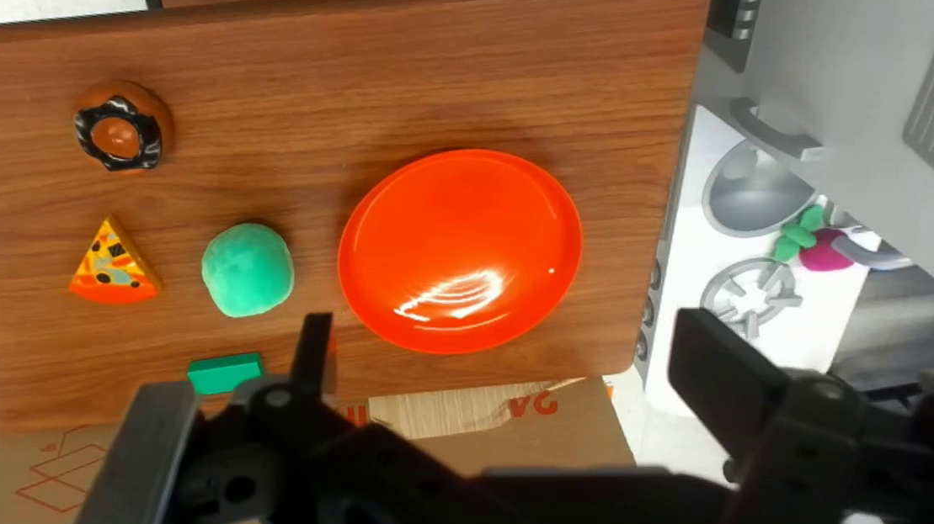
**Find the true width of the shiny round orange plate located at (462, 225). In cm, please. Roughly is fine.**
roughly 18 centimeters

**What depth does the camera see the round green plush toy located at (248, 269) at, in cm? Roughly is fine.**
roughly 41 centimeters

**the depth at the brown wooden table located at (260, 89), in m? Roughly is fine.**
roughly 0.40 meters

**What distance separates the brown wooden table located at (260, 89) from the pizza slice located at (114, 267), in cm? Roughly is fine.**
roughly 17 centimeters

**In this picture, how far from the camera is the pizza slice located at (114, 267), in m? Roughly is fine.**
roughly 0.45 meters

